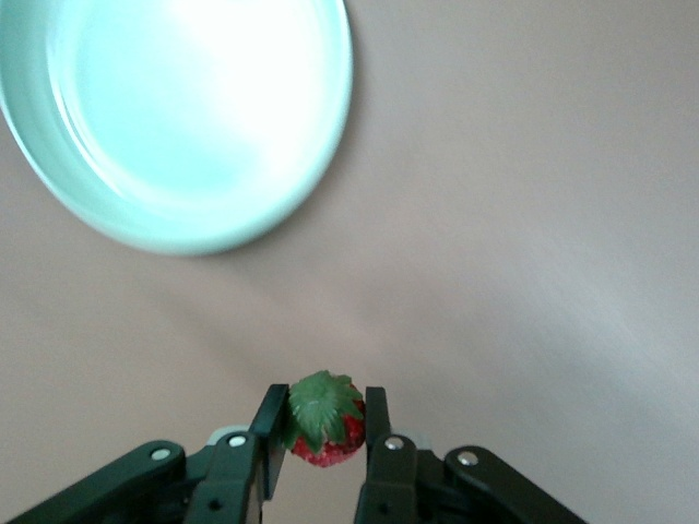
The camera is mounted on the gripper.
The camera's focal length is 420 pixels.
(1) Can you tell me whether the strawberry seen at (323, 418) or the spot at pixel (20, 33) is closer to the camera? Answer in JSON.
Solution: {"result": "strawberry seen at (323, 418)"}
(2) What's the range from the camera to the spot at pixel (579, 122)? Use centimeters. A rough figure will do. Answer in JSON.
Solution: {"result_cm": 23}
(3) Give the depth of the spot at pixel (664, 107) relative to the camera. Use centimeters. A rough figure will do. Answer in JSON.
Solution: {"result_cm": 23}
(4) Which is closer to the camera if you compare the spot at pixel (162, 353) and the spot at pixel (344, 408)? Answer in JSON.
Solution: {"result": "spot at pixel (344, 408)"}
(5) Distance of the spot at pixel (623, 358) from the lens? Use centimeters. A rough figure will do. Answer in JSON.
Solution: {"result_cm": 25}
